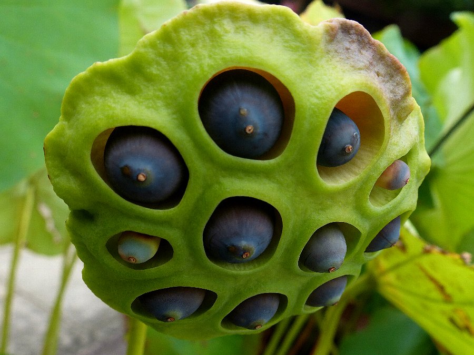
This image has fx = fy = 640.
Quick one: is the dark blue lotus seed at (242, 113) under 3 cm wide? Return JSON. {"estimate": true}
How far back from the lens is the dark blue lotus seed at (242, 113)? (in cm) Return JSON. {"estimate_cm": 9.7}
